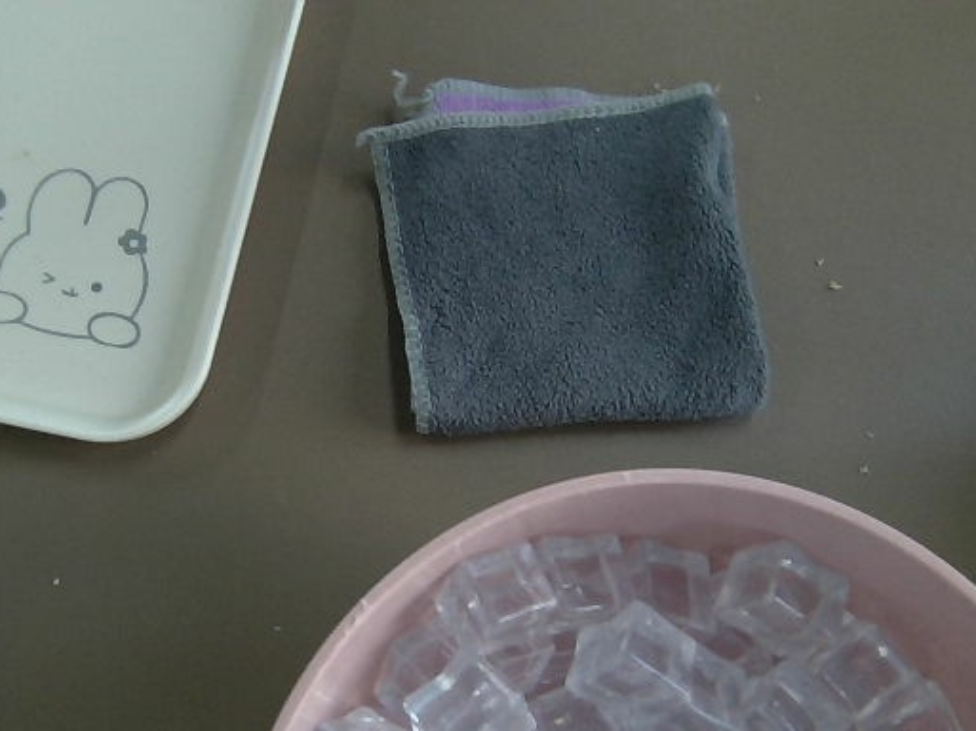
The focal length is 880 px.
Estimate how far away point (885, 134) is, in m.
0.34
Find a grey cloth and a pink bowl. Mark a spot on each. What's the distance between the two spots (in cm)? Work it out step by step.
Grey cloth: at (567, 267), depth ≈ 31.0 cm
Pink bowl: at (944, 623), depth ≈ 20.9 cm
Gap in the image plane ≈ 12.8 cm
Depth gap = 31.0 - 20.9 = 10.1 cm
Distance = √(gap in the image plane² + depth gap²) = √(12.8² + 10.1²) = 16.3 cm
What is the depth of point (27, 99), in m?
0.33
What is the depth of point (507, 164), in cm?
31.8
